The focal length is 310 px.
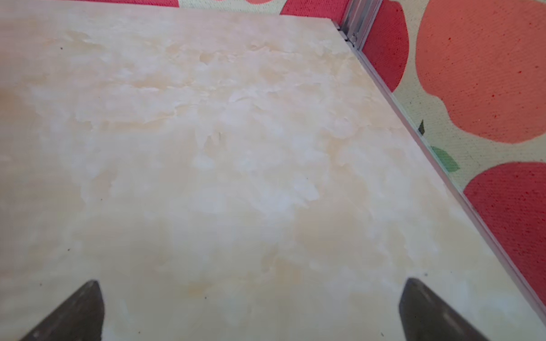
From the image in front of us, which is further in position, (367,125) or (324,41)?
(324,41)

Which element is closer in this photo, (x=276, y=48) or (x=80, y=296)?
(x=80, y=296)

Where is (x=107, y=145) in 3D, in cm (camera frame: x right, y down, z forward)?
(-12.5, -1.8, 22.0)

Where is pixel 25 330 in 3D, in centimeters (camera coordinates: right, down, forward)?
(-12.1, 7.2, 15.2)

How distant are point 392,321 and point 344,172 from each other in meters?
0.102

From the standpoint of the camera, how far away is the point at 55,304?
161 millimetres

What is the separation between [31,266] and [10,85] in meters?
0.155

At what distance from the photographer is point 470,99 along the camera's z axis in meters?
0.324

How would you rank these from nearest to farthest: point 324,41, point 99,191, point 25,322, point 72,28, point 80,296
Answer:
point 80,296
point 25,322
point 99,191
point 72,28
point 324,41

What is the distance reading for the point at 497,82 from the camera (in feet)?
0.970

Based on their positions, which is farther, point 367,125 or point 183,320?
point 367,125

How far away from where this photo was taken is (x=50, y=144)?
8.20 inches

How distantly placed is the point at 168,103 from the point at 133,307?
154 mm

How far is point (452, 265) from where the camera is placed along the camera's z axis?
231 millimetres

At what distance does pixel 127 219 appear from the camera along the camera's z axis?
19.4 centimetres

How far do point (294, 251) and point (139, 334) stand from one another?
9.9cm

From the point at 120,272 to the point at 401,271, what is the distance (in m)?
0.175

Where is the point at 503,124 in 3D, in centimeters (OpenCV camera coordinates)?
(21.2, -4.3, 29.7)

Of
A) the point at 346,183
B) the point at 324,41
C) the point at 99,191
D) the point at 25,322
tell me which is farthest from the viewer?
the point at 324,41

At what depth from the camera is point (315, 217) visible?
0.748 ft

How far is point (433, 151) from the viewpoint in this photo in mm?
378

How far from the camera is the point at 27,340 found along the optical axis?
0.070 metres
